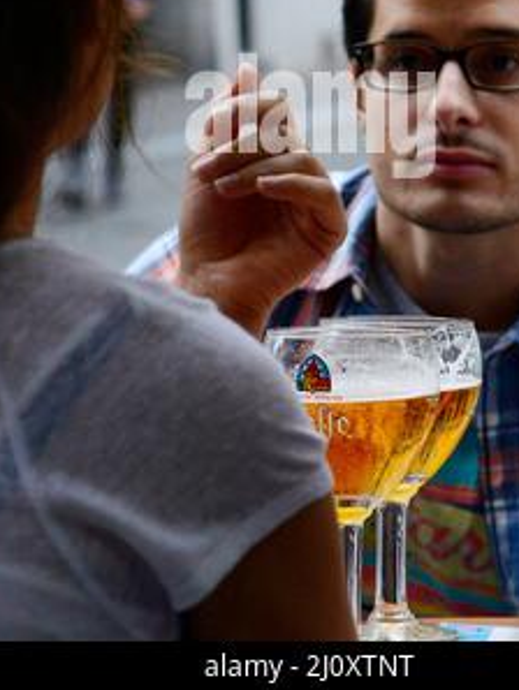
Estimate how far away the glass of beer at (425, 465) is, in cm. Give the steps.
Opposite edges: (421, 318), (421, 639)
Real size ≈ 15.7 cm
Size in pixels = 639 - 318 = 321 px
Focal length ≈ 3950 px
Depth = focal length × real size / size in pixels = 3950 × 15.7 / 321 = 193.2 cm
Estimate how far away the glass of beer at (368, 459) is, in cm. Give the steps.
Opposite edges: (268, 332), (359, 622)
Real size ≈ 14.6 cm
Size in pixels = √((359 - 268)² + (622 - 332)²) = 304 px
Depth = focal length × real size / size in pixels = 3950 × 14.6 / 304 = 189.7 cm
